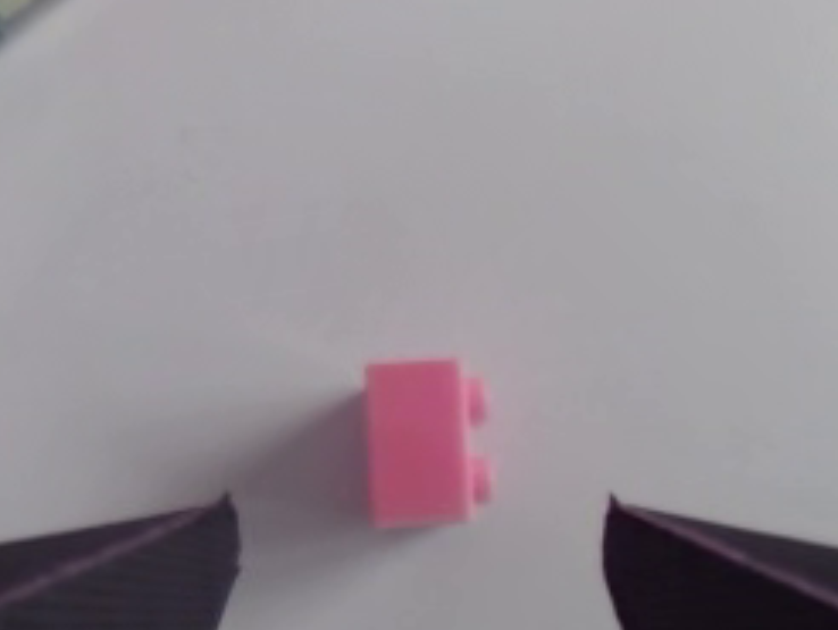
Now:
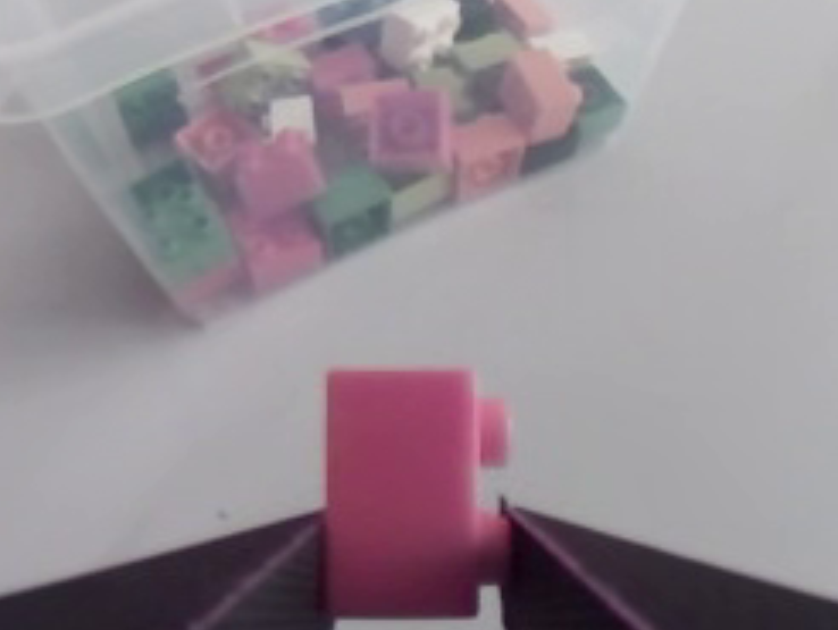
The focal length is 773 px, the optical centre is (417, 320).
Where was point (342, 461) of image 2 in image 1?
moved
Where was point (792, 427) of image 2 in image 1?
[664, 218]
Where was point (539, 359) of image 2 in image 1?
[224, 168]
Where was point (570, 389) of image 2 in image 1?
[274, 209]
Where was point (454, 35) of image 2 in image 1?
out of view
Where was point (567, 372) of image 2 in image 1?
[267, 182]
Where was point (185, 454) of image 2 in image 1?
out of view
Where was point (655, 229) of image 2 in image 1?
out of view
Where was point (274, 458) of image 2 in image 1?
out of view
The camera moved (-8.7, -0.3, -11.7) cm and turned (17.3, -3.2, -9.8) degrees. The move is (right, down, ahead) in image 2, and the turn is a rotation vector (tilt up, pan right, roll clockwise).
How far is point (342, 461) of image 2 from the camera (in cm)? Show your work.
In image 1: it moved, so can't triangulate
Depth ≈ 9.5 cm
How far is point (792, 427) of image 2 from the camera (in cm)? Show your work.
In image 1: (664, 218)
Lens distortion: too large to triangulate
Depth ≈ 30.1 cm
